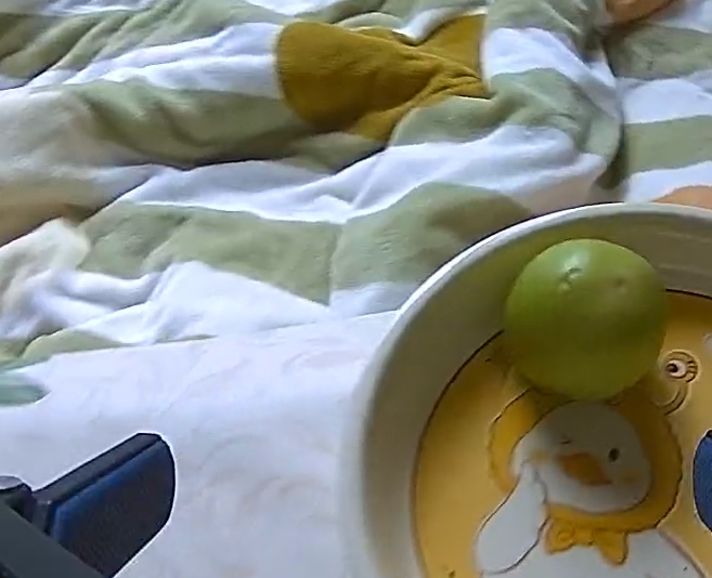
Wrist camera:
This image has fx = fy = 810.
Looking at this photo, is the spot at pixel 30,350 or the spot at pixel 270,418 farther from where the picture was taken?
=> the spot at pixel 30,350
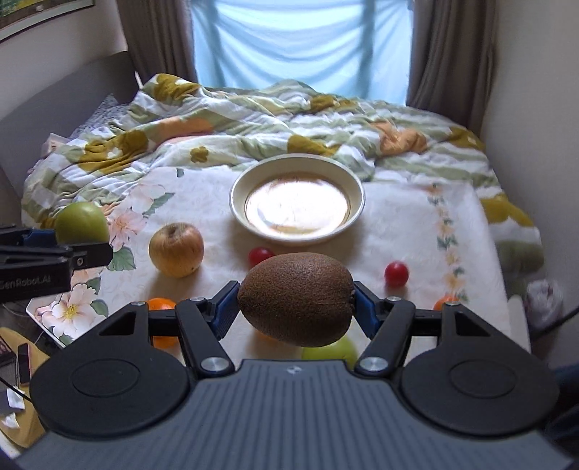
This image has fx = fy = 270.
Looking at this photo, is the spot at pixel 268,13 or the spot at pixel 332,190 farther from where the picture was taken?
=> the spot at pixel 268,13
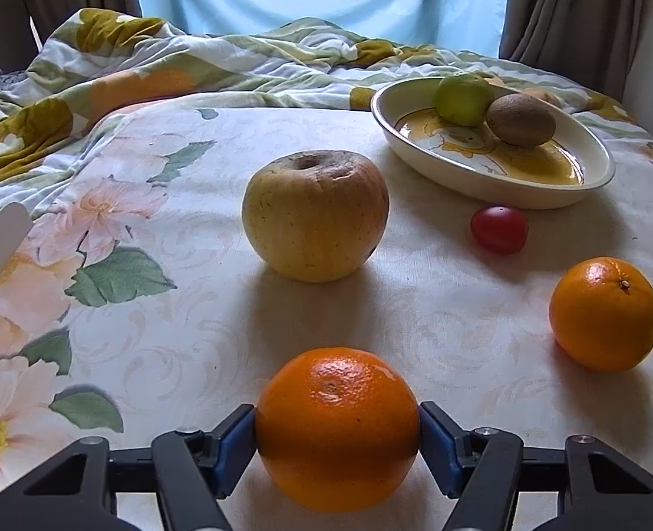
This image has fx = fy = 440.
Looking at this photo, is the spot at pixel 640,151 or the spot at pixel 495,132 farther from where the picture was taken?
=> the spot at pixel 640,151
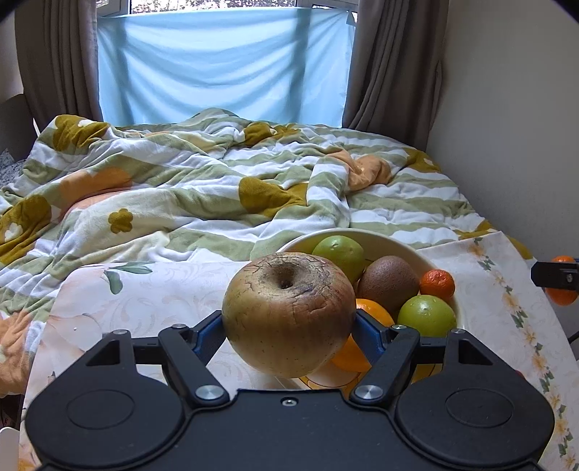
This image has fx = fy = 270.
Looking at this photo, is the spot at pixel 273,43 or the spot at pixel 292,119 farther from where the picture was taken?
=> the spot at pixel 292,119
